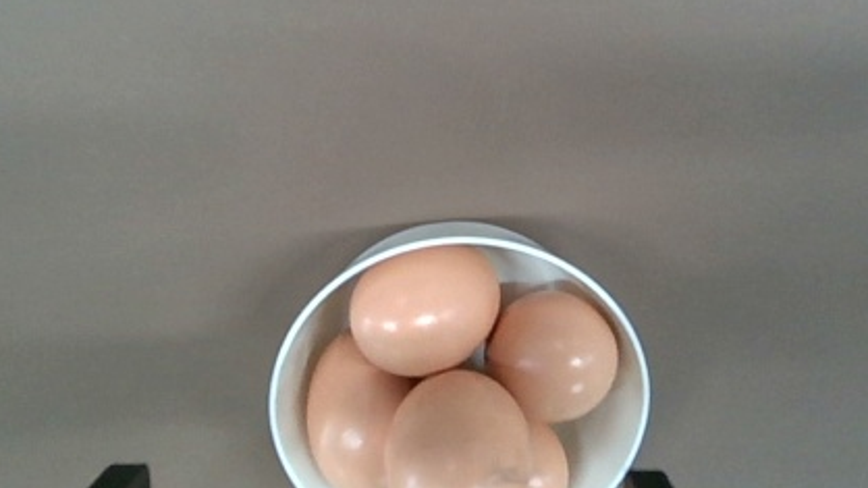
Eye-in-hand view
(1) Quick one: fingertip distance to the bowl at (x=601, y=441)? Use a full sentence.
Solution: Distance from the claw tips to the bowl is estimated at 4.8 in.
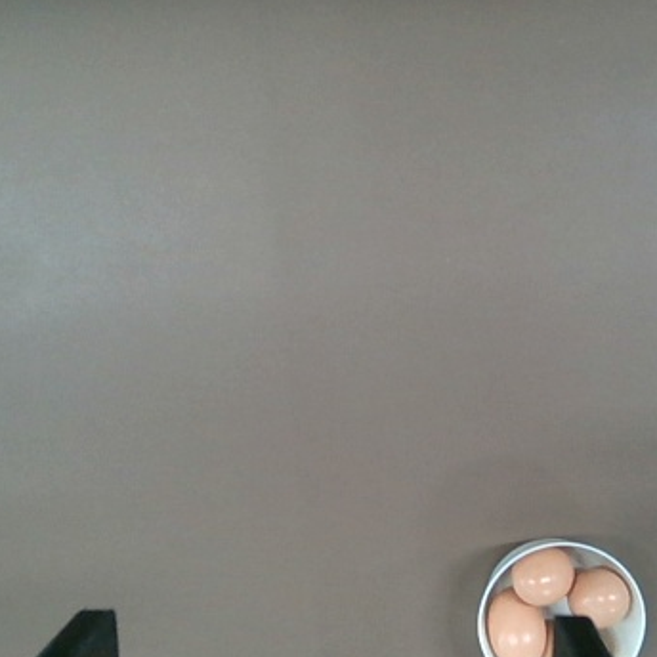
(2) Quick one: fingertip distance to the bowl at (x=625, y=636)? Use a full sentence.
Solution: Distance from the claw tips to the bowl is estimated at 16.9 in.
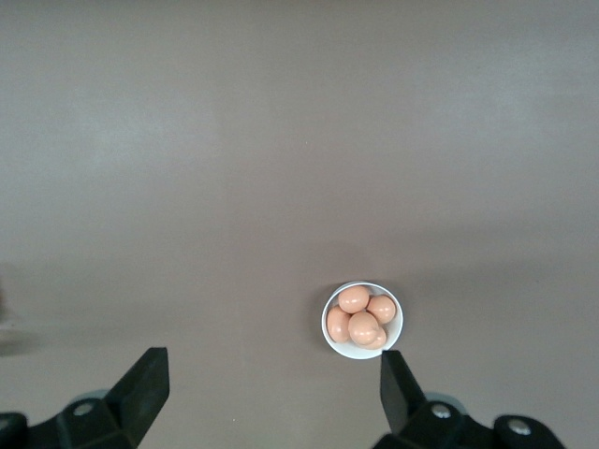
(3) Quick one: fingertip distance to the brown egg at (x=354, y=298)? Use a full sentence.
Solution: Distance from the claw tips to the brown egg at (x=354, y=298) is estimated at 14.5 in.
